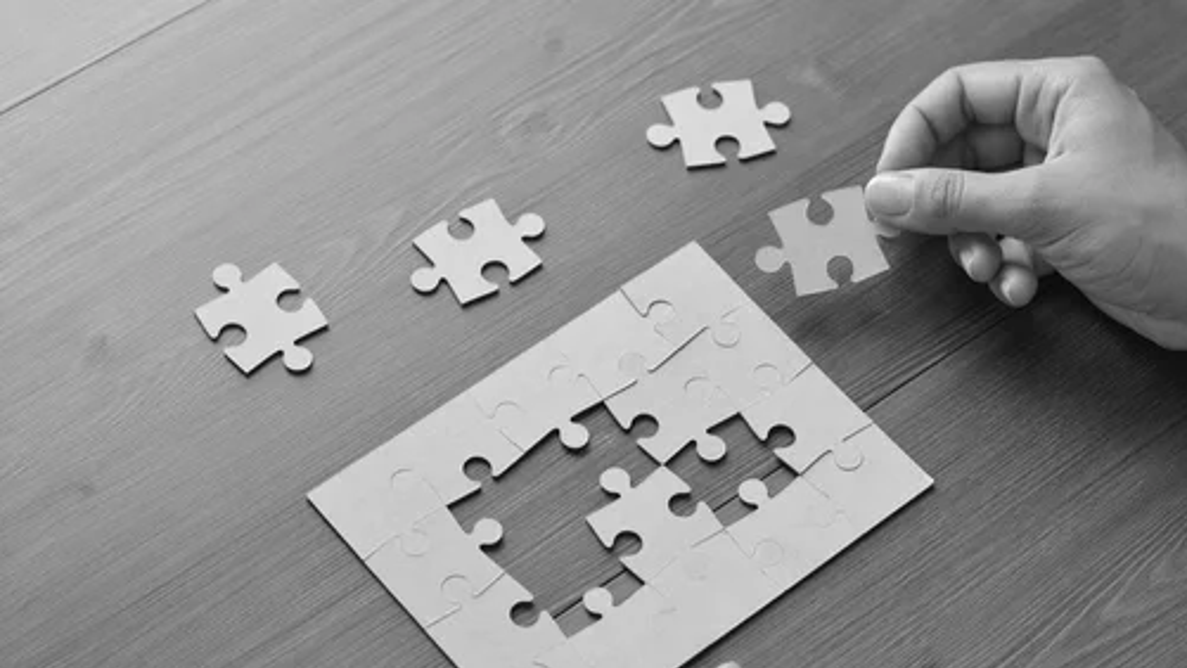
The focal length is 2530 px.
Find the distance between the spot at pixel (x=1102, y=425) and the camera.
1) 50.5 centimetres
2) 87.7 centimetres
2)

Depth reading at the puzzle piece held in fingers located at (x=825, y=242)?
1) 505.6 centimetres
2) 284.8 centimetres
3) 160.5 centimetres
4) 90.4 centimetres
4)

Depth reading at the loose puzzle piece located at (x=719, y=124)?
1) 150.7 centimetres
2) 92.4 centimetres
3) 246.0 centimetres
2)

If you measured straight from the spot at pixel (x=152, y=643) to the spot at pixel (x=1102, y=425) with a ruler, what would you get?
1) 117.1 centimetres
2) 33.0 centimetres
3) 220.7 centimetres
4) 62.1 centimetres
2)

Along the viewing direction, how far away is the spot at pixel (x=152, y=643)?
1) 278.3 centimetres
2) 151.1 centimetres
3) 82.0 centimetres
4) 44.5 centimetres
3)

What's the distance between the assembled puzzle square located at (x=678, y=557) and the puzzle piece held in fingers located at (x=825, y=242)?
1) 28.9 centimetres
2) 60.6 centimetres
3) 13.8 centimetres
3)

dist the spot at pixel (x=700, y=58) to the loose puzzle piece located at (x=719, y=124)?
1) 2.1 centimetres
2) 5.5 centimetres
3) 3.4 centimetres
3)

